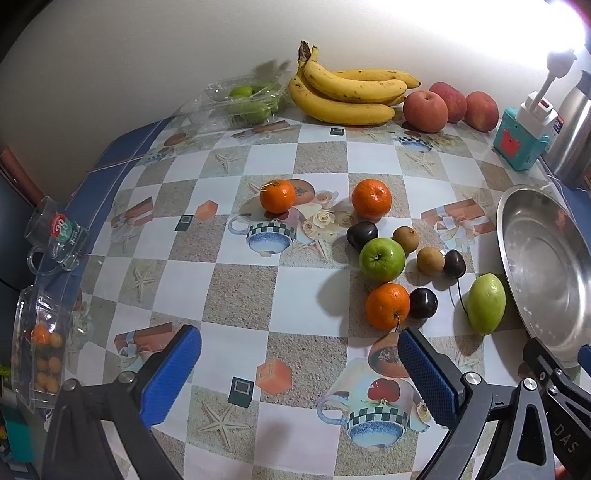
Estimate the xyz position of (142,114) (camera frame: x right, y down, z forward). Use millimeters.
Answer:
(-399, -339, 467)

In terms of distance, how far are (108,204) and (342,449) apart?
1.618 ft

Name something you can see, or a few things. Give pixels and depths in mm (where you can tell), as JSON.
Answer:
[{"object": "clear box", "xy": [239, 99]}, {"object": "bananas", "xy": [347, 95], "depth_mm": 297}, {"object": "dark plum", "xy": [422, 303], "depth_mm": 167}, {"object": "green apple", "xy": [382, 258], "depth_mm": 166}]

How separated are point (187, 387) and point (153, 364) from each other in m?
0.141

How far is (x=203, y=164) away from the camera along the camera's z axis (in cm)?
32.2

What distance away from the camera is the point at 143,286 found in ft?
0.760

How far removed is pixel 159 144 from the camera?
1.306 feet

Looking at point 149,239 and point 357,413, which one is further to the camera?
point 149,239

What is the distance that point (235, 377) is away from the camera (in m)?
0.172

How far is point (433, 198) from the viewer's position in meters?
0.240

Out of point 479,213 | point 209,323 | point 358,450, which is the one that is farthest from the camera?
point 479,213

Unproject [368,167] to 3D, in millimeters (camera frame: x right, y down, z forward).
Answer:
(89, -90, 274)

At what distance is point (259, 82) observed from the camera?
15.43 inches

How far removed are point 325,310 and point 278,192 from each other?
123 mm

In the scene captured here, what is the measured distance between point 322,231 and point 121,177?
417mm

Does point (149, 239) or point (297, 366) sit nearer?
point (297, 366)

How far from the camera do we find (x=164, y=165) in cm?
33.9

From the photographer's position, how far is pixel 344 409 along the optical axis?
147mm
